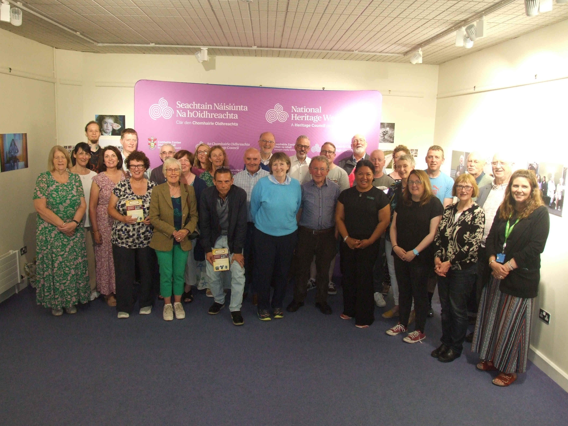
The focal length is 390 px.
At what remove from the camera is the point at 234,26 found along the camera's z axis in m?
4.25

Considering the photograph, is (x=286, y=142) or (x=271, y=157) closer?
(x=271, y=157)

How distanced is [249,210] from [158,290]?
1.60 meters

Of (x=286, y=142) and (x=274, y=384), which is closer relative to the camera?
(x=274, y=384)

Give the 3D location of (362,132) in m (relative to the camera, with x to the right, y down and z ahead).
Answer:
(1.12, -1.15, 5.57)

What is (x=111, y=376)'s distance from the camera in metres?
2.98

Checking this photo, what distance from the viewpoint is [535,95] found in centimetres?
379

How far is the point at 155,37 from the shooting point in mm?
4762

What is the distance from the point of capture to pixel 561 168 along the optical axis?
3.26 m

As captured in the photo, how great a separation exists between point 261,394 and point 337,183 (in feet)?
7.74

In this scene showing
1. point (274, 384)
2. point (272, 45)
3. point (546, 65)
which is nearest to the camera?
point (274, 384)

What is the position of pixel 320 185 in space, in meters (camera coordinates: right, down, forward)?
(0.37, -0.28, 3.96)

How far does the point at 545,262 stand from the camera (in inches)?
132

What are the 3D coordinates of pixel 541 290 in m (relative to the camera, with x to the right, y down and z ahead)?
(2.24, 0.68, 3.39)

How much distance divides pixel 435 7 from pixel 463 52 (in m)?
1.89

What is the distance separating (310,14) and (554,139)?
8.16 feet

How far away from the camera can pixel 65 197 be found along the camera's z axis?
3758 mm

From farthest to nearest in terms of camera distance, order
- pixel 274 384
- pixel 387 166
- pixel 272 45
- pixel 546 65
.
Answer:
1. pixel 387 166
2. pixel 272 45
3. pixel 546 65
4. pixel 274 384

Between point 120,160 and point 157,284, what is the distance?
5.00 ft

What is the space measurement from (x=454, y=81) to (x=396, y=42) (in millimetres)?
1336

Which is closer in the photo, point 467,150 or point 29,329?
point 29,329

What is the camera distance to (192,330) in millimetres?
3756

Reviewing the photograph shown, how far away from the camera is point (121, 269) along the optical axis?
12.7ft
